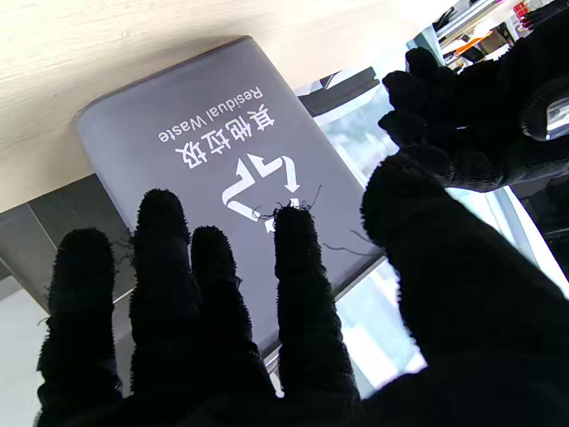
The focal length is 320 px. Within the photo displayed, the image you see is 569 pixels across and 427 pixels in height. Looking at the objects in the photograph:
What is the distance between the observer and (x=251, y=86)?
297 millimetres

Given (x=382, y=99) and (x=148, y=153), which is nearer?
(x=148, y=153)

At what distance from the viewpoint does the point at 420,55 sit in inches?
7.91

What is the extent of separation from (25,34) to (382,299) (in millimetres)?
650

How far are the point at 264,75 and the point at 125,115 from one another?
0.435 ft

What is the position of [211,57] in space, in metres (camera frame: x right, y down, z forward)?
(-0.066, -0.140, 0.287)

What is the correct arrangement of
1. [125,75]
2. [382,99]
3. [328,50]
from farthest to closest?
[382,99] → [328,50] → [125,75]

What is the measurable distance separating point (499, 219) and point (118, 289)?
3.444ft

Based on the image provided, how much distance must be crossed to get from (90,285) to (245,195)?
0.180 metres

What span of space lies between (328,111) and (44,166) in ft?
2.221

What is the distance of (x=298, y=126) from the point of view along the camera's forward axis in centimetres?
31.2

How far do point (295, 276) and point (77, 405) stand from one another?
0.081 meters

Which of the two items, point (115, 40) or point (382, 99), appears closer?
point (115, 40)

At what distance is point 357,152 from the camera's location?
826 millimetres

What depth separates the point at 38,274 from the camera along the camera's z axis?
0.382m

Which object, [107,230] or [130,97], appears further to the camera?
[107,230]

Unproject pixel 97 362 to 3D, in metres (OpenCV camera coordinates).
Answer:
(-0.058, 0.046, 0.094)

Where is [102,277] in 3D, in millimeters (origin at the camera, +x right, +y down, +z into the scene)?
(-60, 21, 101)

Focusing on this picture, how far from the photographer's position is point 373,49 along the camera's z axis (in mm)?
718

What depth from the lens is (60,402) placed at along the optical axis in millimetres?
86

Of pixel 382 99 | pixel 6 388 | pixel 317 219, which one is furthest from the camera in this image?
pixel 382 99

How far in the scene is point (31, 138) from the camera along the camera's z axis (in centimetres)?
23.7

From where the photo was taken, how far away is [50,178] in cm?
31.4
